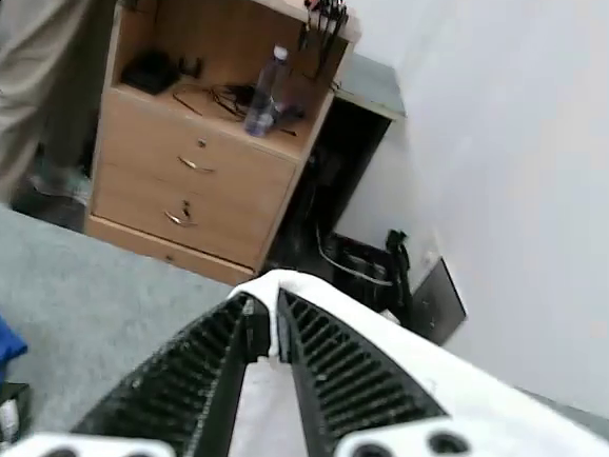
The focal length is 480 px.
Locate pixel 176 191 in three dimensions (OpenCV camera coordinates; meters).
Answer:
(-0.355, -0.104, 1.317)

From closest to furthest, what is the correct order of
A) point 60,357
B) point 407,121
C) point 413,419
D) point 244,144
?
point 413,419 → point 60,357 → point 244,144 → point 407,121

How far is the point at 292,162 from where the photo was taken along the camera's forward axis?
1.27m

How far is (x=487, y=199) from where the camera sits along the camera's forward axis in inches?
47.18

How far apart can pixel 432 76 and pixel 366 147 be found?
0.31 m

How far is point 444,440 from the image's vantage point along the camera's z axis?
7.5cm

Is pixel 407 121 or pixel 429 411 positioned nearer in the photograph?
pixel 429 411

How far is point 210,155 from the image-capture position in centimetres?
125.9

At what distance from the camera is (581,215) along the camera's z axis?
0.91 metres

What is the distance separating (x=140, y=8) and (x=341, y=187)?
33.90 inches

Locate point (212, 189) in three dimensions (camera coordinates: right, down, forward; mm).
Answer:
(-255, -109, 1313)

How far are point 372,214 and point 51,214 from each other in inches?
42.95

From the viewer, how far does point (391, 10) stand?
1566 mm

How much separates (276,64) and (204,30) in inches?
9.68

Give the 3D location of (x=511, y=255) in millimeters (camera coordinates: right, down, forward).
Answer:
(457, 59, 1079)

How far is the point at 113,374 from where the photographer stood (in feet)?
1.63

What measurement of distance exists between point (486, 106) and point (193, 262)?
0.93m

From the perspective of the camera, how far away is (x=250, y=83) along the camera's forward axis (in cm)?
137.5

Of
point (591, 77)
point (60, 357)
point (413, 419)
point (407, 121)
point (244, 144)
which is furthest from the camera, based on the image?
point (407, 121)

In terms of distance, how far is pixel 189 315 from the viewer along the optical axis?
1.937 ft

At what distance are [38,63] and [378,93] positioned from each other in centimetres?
97.3

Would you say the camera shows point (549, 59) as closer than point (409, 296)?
Yes

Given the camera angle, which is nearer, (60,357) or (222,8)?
(60,357)
